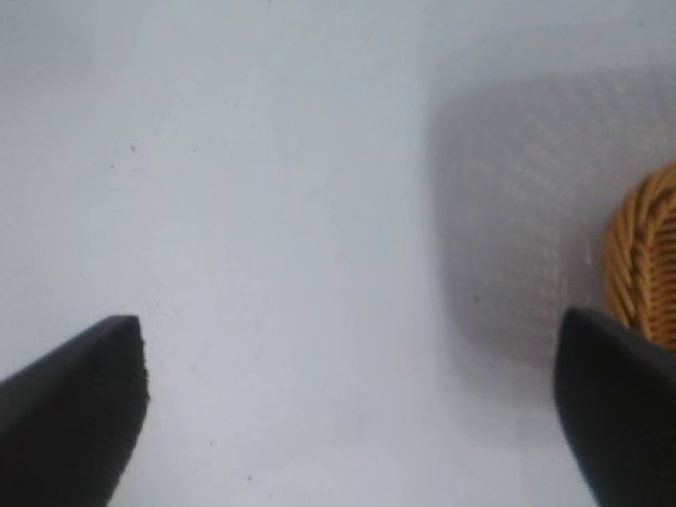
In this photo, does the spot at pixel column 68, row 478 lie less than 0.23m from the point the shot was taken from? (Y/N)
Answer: Y.
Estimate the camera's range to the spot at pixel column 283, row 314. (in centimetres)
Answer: 33.9
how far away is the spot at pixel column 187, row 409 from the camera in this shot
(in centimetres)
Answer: 34.7
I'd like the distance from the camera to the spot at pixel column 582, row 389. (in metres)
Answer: 0.113
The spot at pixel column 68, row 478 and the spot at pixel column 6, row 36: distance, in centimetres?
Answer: 28.1
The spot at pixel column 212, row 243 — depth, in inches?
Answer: 13.1
